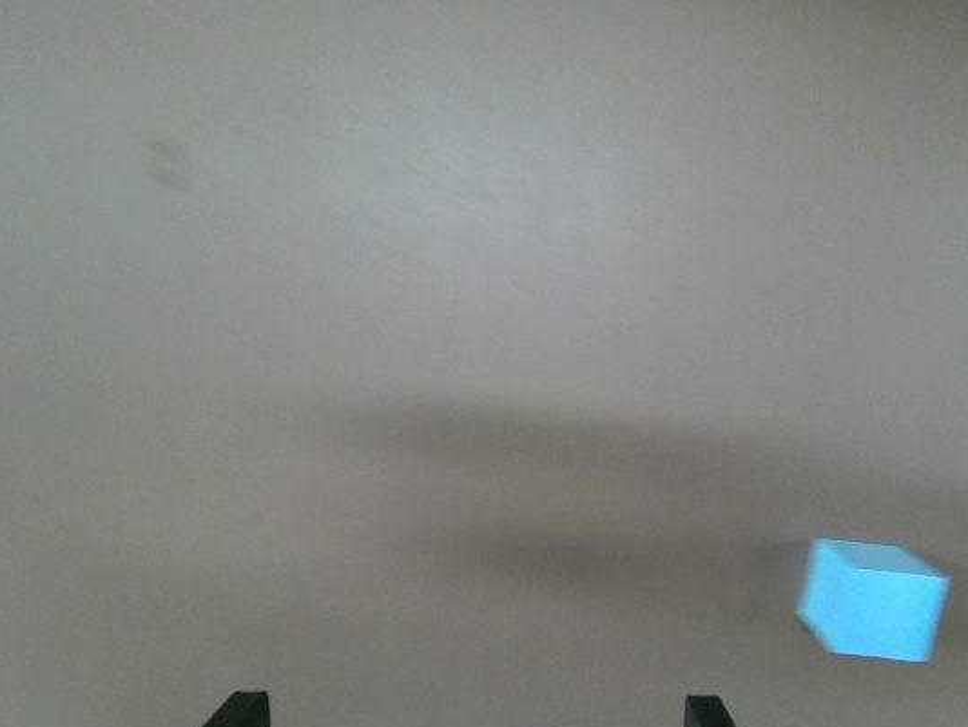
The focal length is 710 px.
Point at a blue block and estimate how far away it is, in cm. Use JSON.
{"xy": [871, 599], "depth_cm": 45.0}
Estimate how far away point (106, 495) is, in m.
0.49
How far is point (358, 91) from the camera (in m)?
0.43
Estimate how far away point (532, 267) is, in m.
0.46
